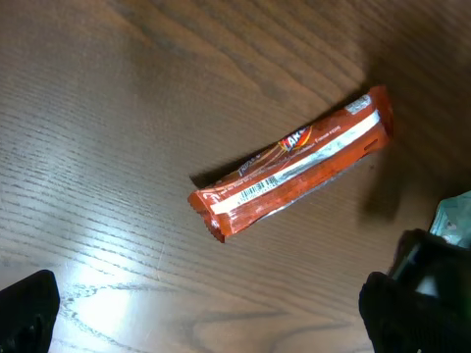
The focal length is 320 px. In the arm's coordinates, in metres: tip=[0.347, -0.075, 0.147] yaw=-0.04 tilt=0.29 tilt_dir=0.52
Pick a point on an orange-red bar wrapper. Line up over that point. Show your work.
Orange-red bar wrapper: pixel (326, 146)
Going straight down, the gripper lands at: (155, 161)
Offset right in the image ≈ 0.129 m
Offset up in the image ≈ 0.011 m
Image right, in the arm's axes = (cos(yaw), sin(yaw)) = (cos(-0.04), sin(-0.04)) = (0.999, -0.040)
Image up, in the arm's axes = (-sin(yaw), cos(yaw)) = (0.040, 0.999)
Move = offset right * image right + offset up * image up = 0.129 * (0.999, -0.040) + 0.011 * (0.040, 0.999) = (0.129, 0.006) m
Goal = tip + move = (0.347, -0.075) + (0.129, 0.006) = (0.476, -0.069) m
Length of the move = sqrt(0.129^2 + 0.006^2) = 0.129 m
Lined up already (within 0.02 m)? 0.129 >= 0.02, so no
